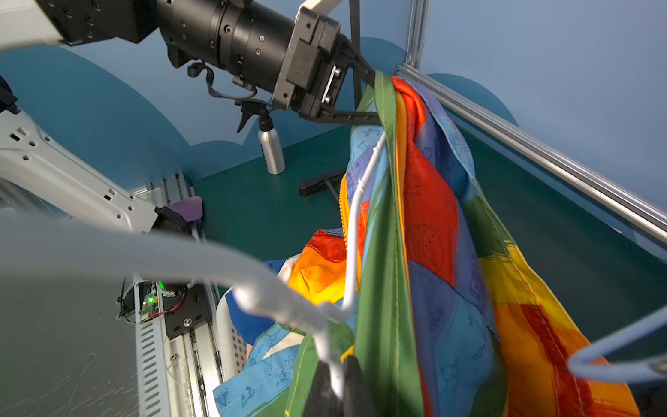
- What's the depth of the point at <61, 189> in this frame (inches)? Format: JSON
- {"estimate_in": 13.6}
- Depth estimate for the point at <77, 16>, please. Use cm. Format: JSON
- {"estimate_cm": 22.7}
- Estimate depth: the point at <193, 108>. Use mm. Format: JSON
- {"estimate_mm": 679}
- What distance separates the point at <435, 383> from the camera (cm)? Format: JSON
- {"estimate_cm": 12.5}
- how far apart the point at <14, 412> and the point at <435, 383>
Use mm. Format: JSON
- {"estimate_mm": 631}
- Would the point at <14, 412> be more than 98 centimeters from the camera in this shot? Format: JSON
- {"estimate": false}
